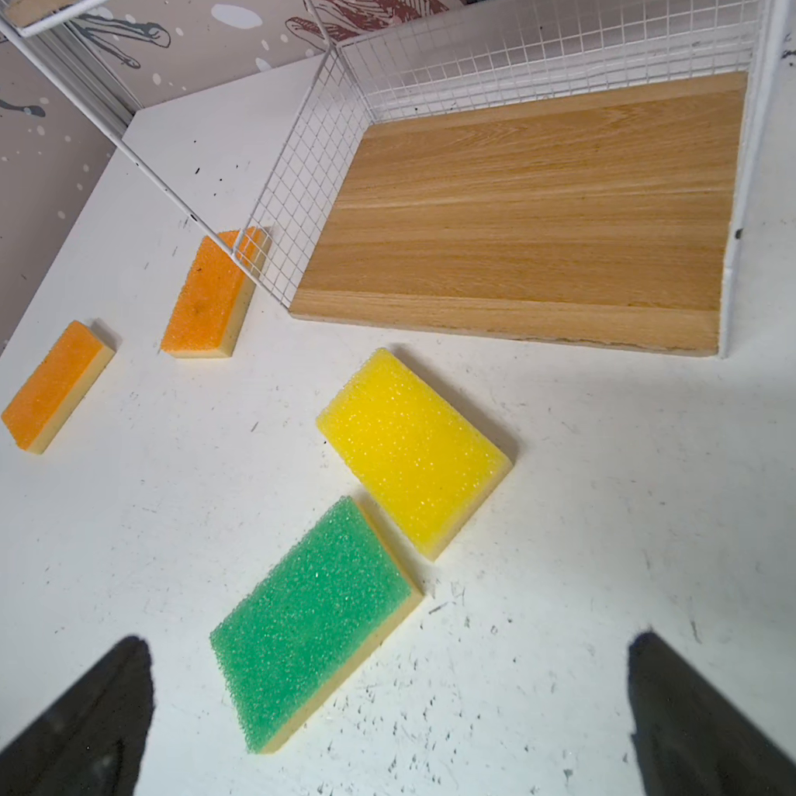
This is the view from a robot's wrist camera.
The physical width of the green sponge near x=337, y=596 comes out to 7.2 centimetres.
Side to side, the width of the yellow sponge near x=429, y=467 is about 6.7 centimetres.
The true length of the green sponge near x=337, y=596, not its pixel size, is 11.6 centimetres.
